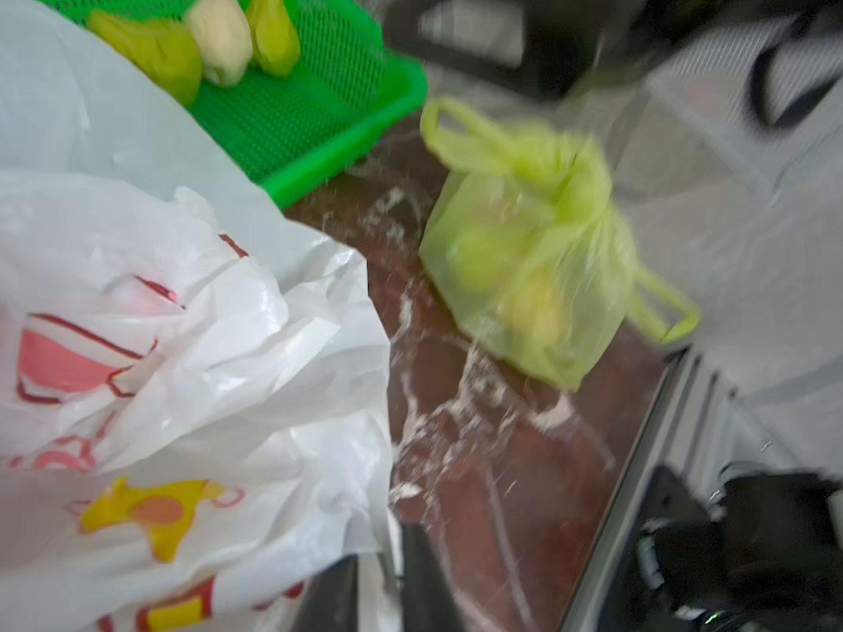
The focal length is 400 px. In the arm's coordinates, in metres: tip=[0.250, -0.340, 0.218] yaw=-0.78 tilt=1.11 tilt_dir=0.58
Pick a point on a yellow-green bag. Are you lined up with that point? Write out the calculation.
Yellow-green bag: pixel (535, 269)
Where the gripper would land, going straight down: (379, 545)
Offset right in the picture ≈ 0.197 m
Offset up in the picture ≈ 0.226 m
Picture right, in the arm's axes = (cos(yaw), sin(yaw)) = (cos(-0.78), sin(-0.78)) = (0.711, -0.703)
Picture up, in the arm's axes = (-sin(yaw), cos(yaw)) = (0.703, 0.711)
Move = offset right × picture right + offset up × picture up = 0.197 × (0.711, -0.703) + 0.226 × (0.703, 0.711) = (0.299, 0.022) m
Goal = tip + move = (0.250, -0.340) + (0.299, 0.022) = (0.549, -0.318) m
Length of the move = √(0.299² + 0.022²) = 0.300 m
Lined up (within 0.02 m)? 0.300 ≥ 0.02, so no
